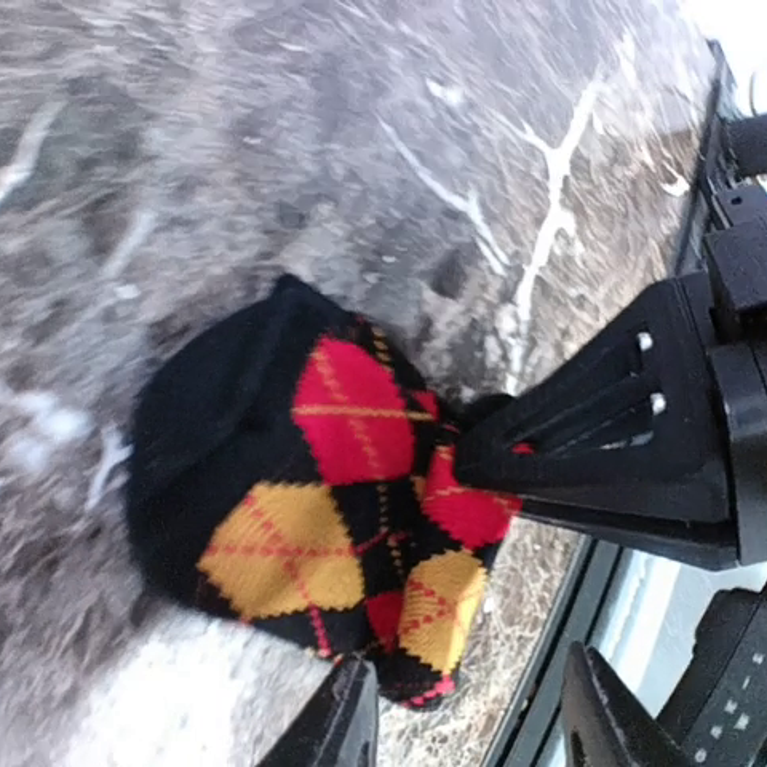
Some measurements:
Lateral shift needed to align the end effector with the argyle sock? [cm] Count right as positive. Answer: -4.0
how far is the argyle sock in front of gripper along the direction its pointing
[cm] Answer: 4.1
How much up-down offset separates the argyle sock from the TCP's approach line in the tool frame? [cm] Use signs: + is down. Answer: -0.6
